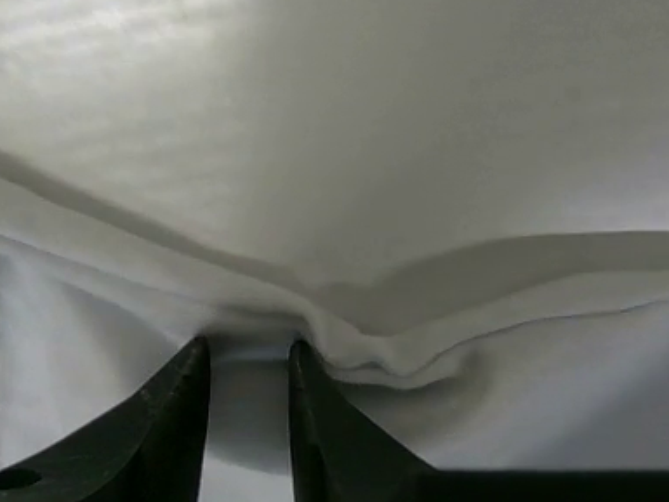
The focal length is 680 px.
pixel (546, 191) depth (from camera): 131 mm.
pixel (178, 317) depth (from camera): 140 mm.
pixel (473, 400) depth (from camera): 143 mm.
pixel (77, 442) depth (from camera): 88 mm.
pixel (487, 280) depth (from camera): 139 mm.
